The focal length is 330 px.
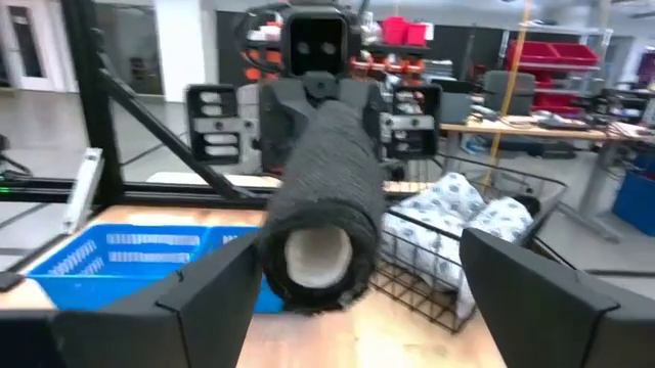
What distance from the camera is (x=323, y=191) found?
8.6cm

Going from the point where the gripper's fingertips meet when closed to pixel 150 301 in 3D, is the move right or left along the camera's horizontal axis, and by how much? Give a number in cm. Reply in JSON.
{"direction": "left", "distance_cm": 4.3}

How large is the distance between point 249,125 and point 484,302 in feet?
0.626

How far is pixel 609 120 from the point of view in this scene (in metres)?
2.416

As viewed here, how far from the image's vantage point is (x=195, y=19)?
450.9 centimetres

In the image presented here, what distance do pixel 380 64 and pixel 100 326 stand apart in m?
2.219

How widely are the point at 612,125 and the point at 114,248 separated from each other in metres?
3.065

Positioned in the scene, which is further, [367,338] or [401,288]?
[401,288]

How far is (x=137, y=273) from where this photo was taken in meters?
0.421

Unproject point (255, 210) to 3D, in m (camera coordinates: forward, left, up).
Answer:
(0.610, 0.138, -0.048)

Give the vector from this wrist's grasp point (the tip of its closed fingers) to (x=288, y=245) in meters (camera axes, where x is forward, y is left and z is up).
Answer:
(-0.026, 0.021, 0.003)

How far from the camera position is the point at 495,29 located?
4378 millimetres

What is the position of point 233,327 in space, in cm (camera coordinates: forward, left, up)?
(8.1, 2.4, -3.6)

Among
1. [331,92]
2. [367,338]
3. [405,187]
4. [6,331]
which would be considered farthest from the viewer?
[405,187]

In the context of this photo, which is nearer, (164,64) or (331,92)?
(331,92)

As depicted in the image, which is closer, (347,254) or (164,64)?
(347,254)

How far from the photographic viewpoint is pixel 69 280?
32.1cm

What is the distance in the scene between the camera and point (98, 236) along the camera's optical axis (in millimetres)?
415

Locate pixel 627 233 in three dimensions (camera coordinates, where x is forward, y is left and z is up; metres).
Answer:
(2.484, -2.283, -0.377)

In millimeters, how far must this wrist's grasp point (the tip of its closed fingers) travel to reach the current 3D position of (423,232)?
316

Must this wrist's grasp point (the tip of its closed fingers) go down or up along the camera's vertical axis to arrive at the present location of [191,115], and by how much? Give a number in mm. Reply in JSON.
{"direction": "up", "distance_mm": 69}

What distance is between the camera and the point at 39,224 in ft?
7.154

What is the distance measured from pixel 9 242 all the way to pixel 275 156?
8.485 feet

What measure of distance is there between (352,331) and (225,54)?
4600mm

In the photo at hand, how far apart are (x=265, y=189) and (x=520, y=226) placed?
1.449ft

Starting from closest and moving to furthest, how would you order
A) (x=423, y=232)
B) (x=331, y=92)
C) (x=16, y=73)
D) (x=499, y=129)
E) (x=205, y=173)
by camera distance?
1. (x=331, y=92)
2. (x=423, y=232)
3. (x=205, y=173)
4. (x=499, y=129)
5. (x=16, y=73)

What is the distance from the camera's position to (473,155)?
11.285 ft
